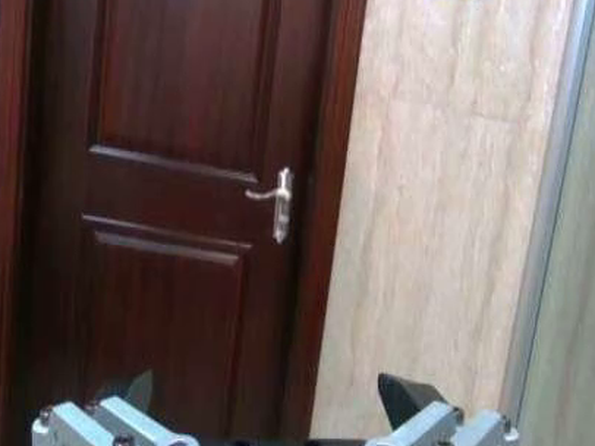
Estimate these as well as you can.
**How far away from the viewer does the spot at pixel (38, 333) sit?**
Approximately 1.2 m.

**How far away from the viewer does the spot at pixel (362, 332) sit?**
I'd say 1.2 m.

**Under 2.4 m from the camera, the spot at pixel (355, 288)? Reply YES or NO.**
YES.

**For the log: distance between the spot at pixel (120, 351) and the spot at pixel (459, 285)?**
My estimate is 0.9 m.

